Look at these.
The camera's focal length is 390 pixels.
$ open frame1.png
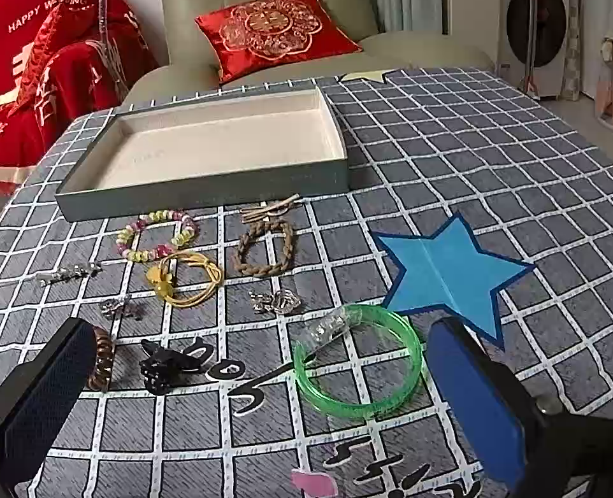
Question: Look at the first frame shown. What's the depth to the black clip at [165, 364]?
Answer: 21.4 cm

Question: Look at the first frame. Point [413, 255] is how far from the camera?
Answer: 29.0 cm

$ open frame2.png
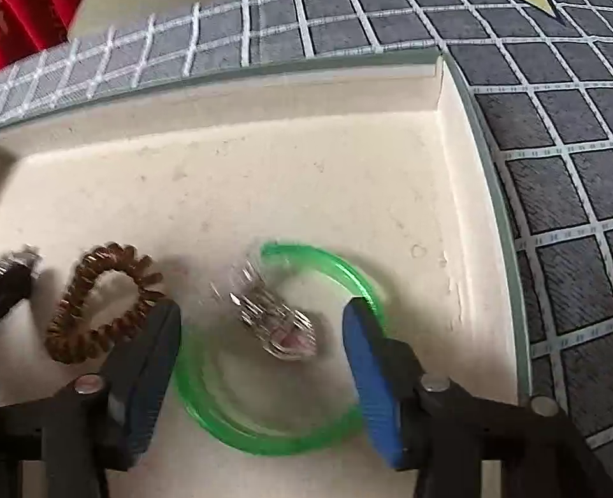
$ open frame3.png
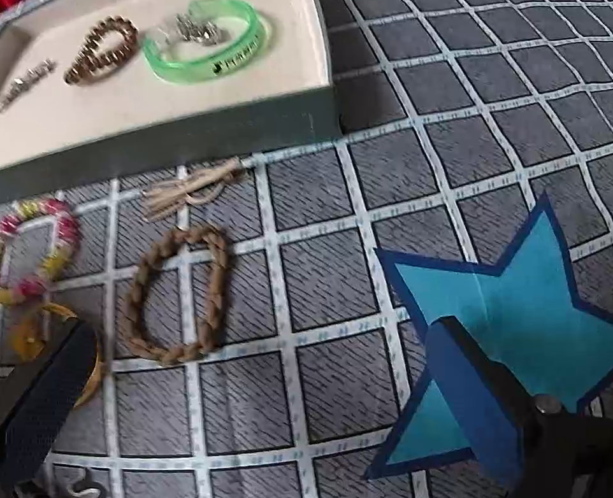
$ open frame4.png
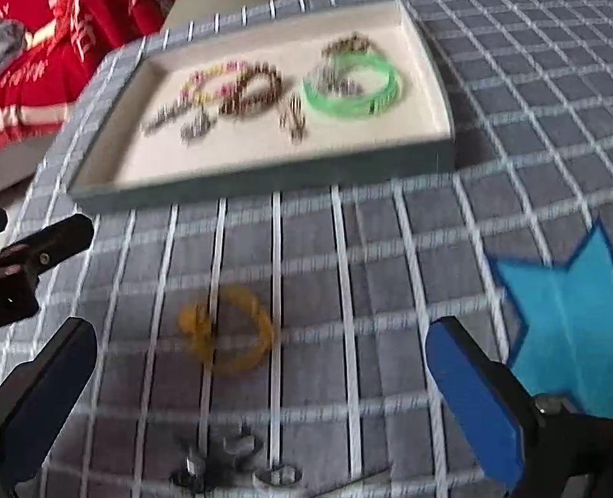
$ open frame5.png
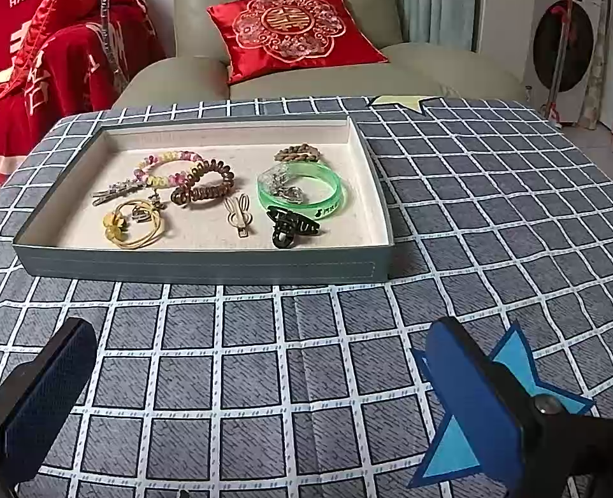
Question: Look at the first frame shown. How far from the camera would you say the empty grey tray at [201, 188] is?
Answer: 33.8 cm

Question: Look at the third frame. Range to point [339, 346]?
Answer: 14.3 cm

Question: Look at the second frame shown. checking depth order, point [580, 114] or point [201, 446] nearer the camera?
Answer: point [201, 446]

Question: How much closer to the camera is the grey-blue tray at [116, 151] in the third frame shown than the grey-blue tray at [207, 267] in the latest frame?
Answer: 9.4 cm

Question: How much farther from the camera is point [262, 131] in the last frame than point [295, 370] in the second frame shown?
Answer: 27.8 cm

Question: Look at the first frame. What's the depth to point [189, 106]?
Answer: 48.8 cm

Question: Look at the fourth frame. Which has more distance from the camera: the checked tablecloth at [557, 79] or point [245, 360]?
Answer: the checked tablecloth at [557, 79]

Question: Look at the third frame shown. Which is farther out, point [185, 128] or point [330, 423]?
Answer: point [185, 128]

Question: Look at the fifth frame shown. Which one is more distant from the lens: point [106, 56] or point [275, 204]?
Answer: point [106, 56]

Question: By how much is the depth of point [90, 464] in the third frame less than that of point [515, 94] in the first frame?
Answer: 39.7 cm

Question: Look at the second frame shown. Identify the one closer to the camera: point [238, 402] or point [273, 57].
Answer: point [238, 402]

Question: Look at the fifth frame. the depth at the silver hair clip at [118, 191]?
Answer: 33.9 cm

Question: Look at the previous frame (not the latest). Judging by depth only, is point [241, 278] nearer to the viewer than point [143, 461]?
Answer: no

